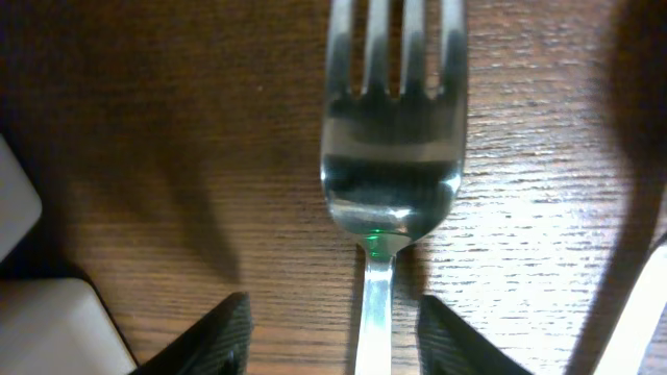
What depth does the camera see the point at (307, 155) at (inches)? 3.2 inches
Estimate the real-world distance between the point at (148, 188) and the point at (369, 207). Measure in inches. 2.4 inches
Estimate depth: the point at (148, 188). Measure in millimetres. 91 millimetres
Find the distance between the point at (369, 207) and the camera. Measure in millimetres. 70 millimetres
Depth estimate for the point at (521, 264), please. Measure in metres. 0.089 metres
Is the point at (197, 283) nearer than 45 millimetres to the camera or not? no
